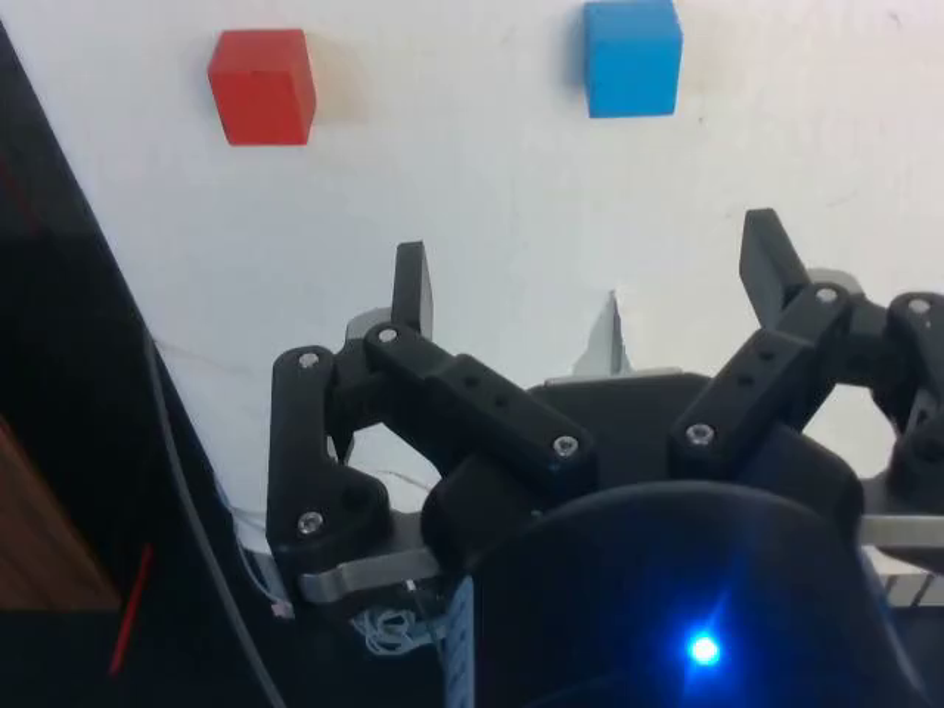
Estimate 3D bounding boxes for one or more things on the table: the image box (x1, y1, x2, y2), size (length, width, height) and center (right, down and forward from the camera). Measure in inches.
- red cube: [208, 30, 316, 146], [2.0, 1.9, 1.9], [-4.8, -6.4, 21.5] in

